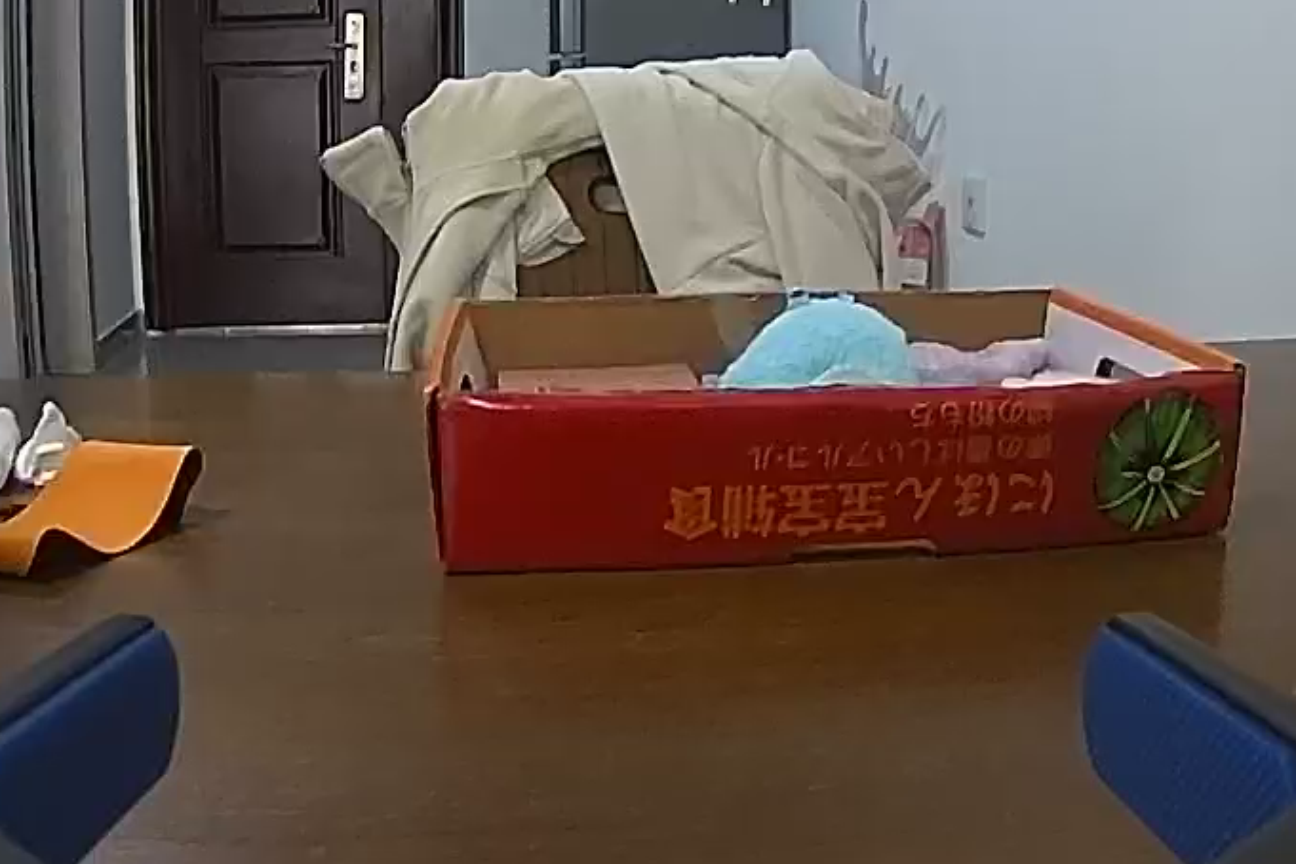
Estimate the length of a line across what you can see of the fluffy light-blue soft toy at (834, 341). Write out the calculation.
Actual size ≈ 7.1 cm
Edges: (750, 341), (906, 341)
Size in pixels = 906 - 750 = 156 px
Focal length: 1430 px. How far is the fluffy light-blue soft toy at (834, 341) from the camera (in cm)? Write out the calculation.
Depth = focal length × actual size / size in pixels = 1430 × 7.1 / 156 = 65.1 cm
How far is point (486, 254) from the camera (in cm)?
138.7
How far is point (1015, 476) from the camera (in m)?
0.532
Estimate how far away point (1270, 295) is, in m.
1.360
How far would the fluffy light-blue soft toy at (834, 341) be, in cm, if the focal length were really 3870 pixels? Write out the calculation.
Depth = focal length × actual size / size in pixels = 3870 × 7.1 / 156 = 176.1 cm
